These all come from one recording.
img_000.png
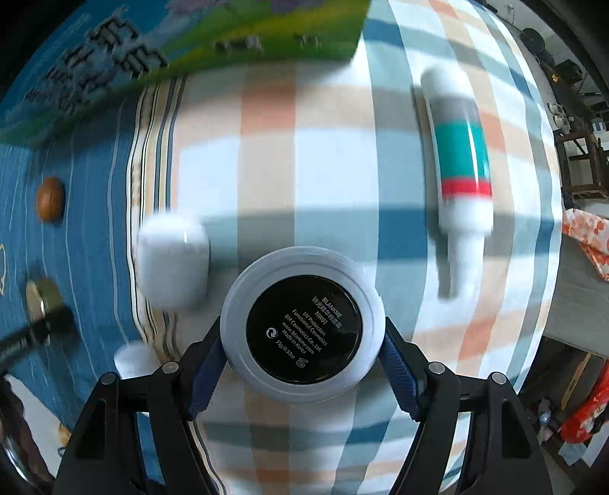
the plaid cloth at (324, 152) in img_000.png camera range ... 0.115m.
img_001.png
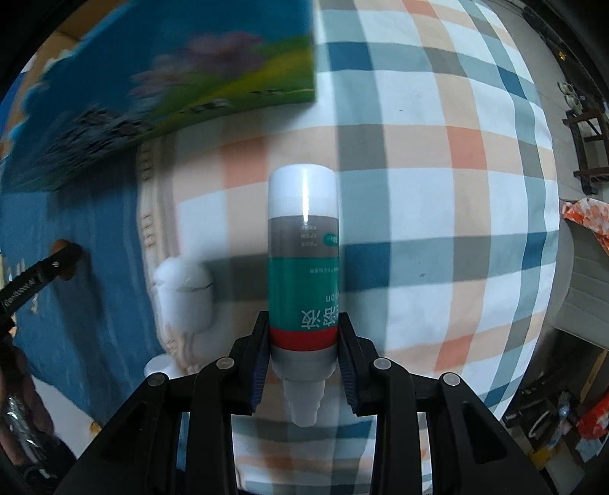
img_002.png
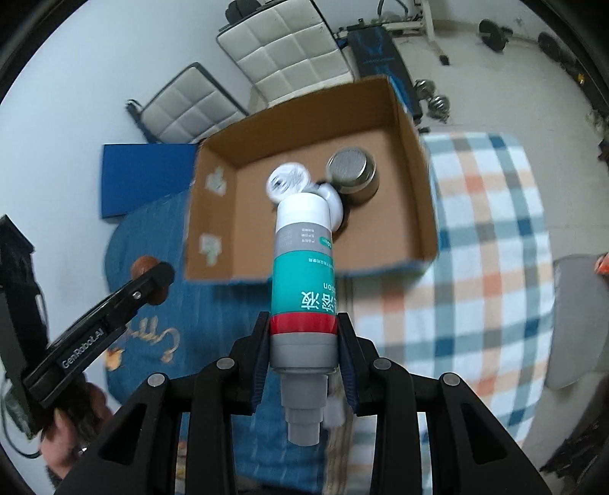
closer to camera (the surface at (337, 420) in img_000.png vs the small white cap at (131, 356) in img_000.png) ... The small white cap at (131, 356) in img_000.png.
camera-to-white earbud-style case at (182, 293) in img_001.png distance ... 0.126m.
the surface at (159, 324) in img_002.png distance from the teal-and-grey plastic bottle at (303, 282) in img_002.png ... 0.560m.
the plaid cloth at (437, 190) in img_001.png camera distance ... 0.115m.
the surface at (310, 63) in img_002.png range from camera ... 0.682m.
